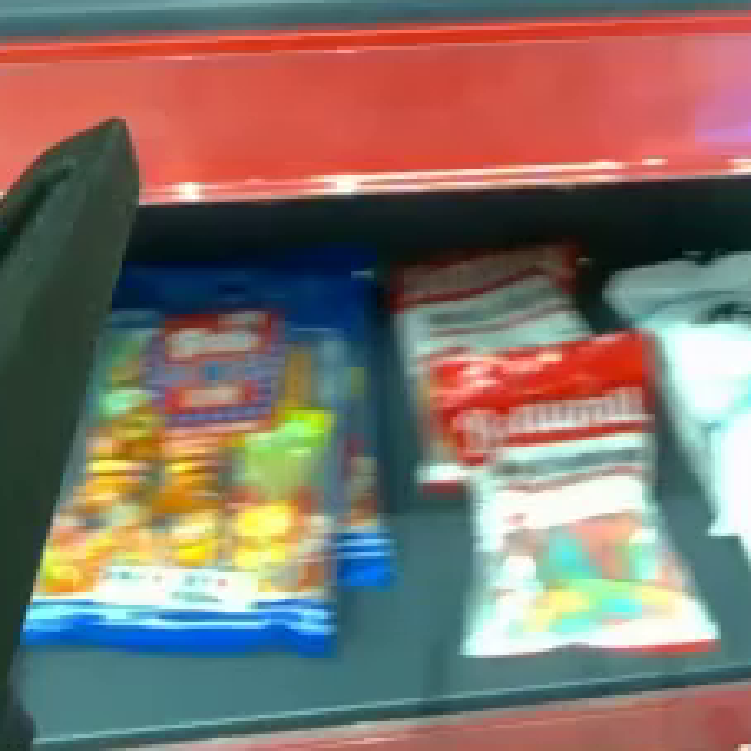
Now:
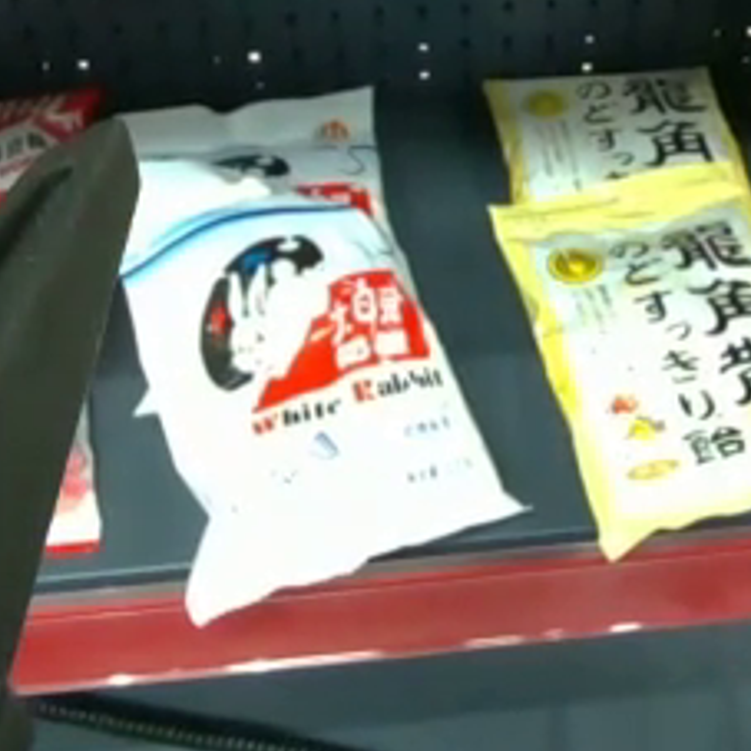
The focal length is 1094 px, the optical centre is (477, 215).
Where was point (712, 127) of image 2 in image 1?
out of view
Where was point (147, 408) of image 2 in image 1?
[724, 530]
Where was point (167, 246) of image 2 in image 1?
[742, 401]
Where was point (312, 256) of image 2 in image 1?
out of view
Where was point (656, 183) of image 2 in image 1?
out of view
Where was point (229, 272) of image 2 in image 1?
out of view
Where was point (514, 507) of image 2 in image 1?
out of view
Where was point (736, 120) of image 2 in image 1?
out of view
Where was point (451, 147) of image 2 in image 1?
out of view
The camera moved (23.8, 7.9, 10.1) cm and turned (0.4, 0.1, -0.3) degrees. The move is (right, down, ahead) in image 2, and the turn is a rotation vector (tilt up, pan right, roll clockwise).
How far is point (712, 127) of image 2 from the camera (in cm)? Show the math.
Same point in image 1: out of view, so can't triangulate
Depth by eye ≈ 51.0 cm
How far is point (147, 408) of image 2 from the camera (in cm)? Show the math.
Same point in image 1: (724, 530)
Lens distortion: small
Without the rotation = (724, 530) rotated by (-0.4, -0.1, 0.3) degrees = (721, 539)
Shift in x = 721 − 147 = 574 px
Pixels from centre = 721 − 477 = 244 px
Depth = (focal length × move right − pixels from centre × move ahead) / shift = (1094 × 23.8 − 244 × 10.1) / 574 = (26037.2 − 2464.4) / 574 = 23572.8 / 574 = 41.1 cm
